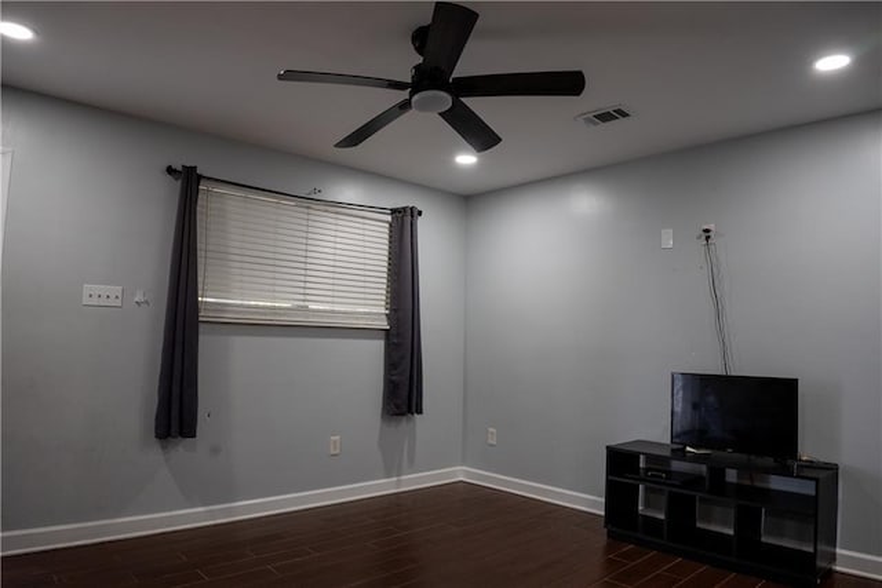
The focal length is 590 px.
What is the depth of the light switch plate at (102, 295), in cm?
343.8
